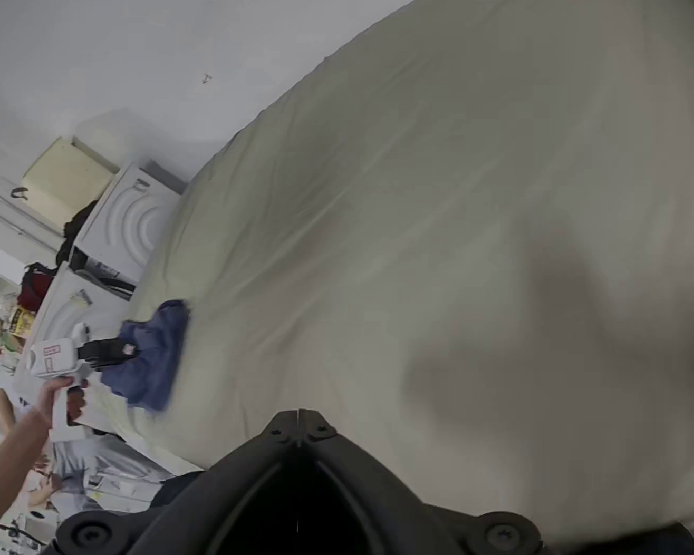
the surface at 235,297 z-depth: 39 centimeters
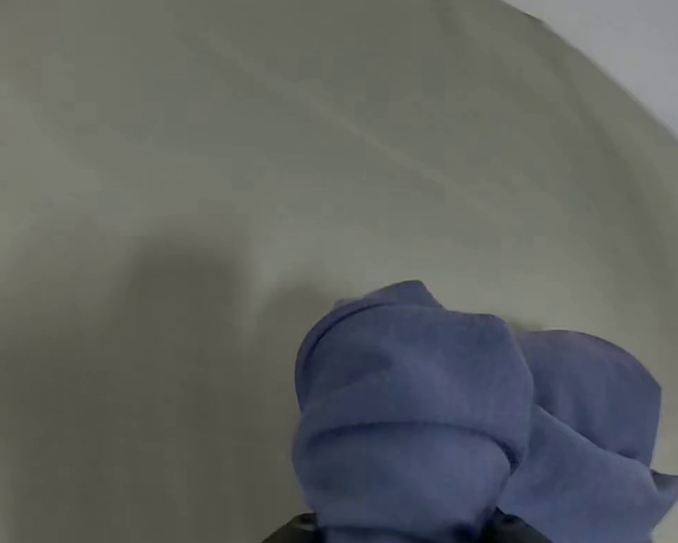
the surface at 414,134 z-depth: 26 centimeters
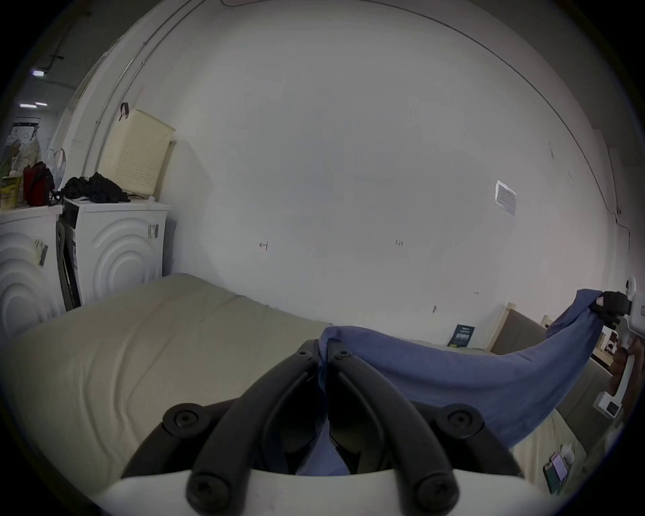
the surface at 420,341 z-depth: 94 centimeters
